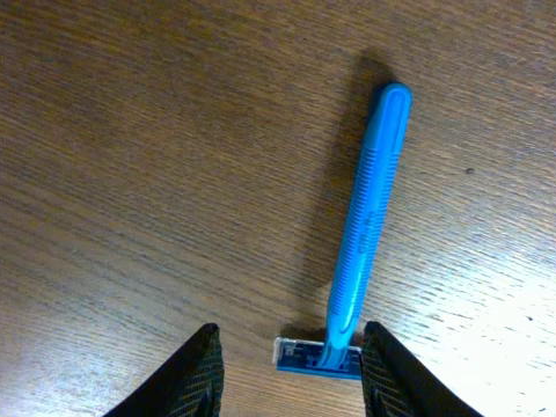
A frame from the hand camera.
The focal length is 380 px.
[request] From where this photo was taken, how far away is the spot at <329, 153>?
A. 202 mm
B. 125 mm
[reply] B
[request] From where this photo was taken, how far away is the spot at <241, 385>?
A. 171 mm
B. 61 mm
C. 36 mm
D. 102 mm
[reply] A
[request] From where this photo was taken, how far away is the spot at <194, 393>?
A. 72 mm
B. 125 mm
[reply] A
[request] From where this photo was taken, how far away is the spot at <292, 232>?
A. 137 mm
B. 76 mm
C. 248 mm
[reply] A
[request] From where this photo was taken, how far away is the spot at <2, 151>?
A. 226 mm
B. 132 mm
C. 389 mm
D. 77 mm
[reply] B
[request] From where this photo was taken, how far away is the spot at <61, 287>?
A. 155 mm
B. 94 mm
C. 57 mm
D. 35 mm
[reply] A
